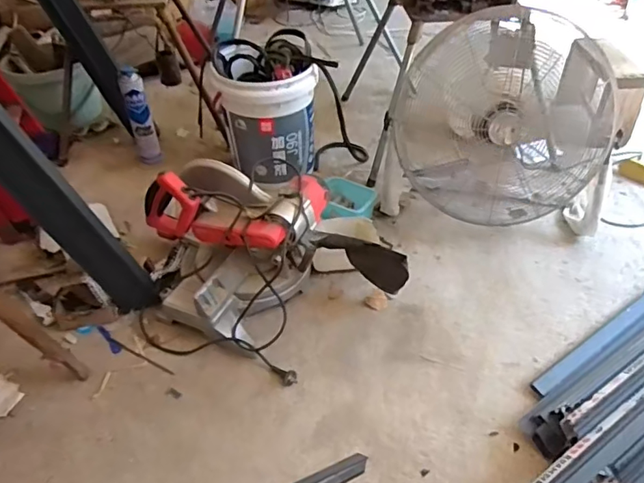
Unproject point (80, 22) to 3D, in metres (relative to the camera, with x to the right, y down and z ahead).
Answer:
(-0.714, -0.648, 1.591)

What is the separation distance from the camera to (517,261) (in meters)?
1.373

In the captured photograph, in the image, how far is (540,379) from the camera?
1.077 m

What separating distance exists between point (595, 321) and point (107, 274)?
1.181m

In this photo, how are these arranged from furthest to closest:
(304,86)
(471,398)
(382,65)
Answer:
1. (382,65)
2. (304,86)
3. (471,398)

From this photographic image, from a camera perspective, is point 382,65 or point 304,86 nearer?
point 304,86

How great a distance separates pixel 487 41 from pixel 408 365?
866 millimetres

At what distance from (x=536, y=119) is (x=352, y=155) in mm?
634

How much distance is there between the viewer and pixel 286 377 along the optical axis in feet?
3.666

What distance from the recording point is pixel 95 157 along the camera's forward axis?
1.756 meters

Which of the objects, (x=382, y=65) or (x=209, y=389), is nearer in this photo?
(x=209, y=389)

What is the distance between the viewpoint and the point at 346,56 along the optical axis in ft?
8.560

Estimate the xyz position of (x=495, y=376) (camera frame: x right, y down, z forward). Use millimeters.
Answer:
(384, 298, 1104)

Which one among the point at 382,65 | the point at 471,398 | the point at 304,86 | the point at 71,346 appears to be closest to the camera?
the point at 471,398

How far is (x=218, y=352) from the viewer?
116.5 centimetres

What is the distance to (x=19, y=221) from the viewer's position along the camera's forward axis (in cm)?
142.6

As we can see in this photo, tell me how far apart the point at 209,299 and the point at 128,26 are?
4.862 ft

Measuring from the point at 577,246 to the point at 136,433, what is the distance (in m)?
1.207

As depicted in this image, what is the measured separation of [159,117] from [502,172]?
1.371 meters

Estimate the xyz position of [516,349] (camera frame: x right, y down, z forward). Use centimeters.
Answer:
(45.0, 24.9, 115.1)

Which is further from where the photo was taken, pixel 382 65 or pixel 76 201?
pixel 382 65

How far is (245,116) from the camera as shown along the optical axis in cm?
151.4

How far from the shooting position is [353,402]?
3.556 ft
